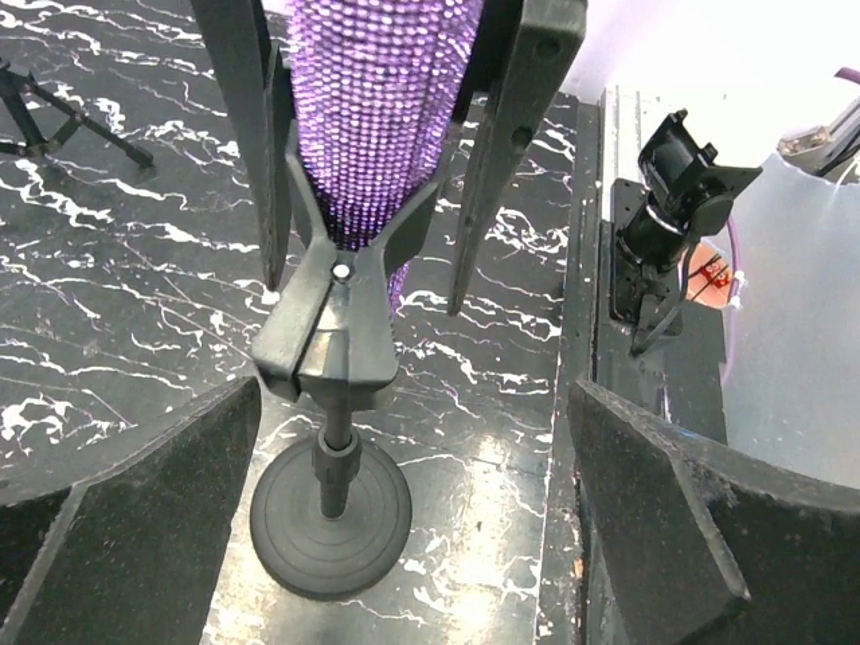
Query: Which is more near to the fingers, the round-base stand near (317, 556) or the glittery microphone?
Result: The glittery microphone
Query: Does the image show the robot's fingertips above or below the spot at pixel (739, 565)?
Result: Above
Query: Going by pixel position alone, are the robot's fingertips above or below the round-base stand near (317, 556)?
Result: Above
